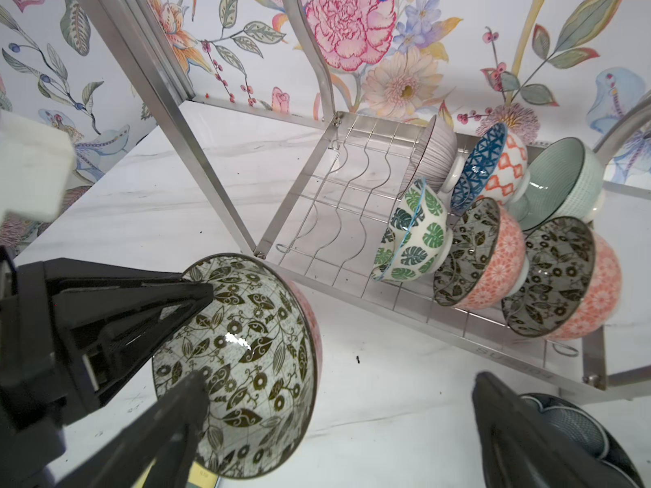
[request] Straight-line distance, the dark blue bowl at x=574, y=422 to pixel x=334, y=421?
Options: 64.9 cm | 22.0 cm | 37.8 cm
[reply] 22.0 cm
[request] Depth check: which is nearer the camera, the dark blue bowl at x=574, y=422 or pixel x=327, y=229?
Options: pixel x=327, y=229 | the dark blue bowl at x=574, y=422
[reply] the dark blue bowl at x=574, y=422
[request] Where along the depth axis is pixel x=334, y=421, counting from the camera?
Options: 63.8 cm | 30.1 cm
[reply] 30.1 cm
